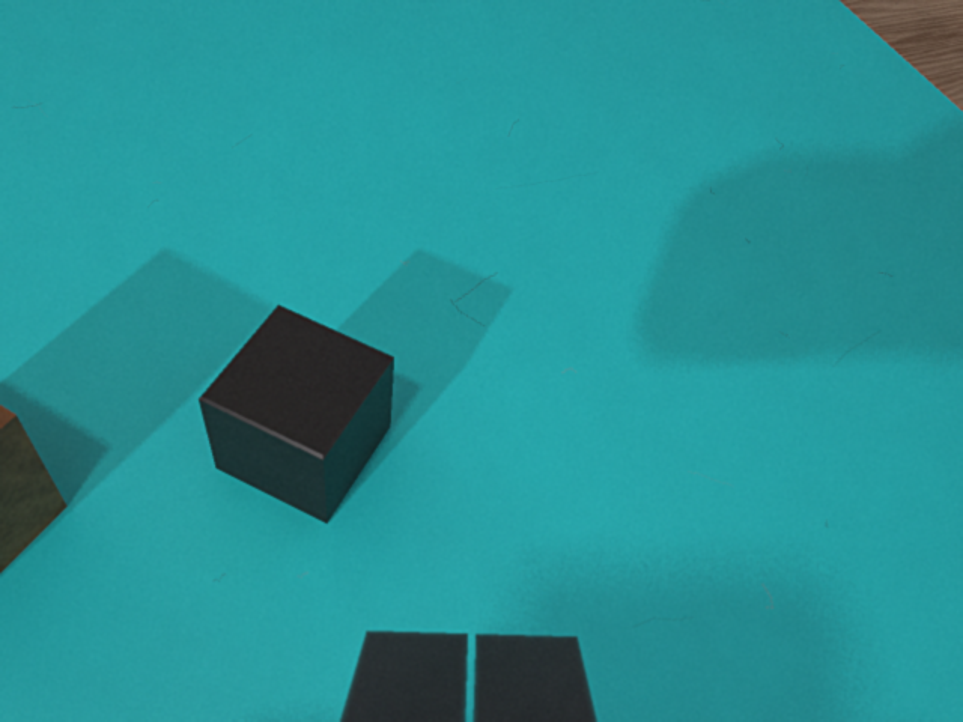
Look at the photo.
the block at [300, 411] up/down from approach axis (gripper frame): 2 centimeters up.
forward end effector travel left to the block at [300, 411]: 9 centimeters.
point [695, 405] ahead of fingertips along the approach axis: 15 centimeters.
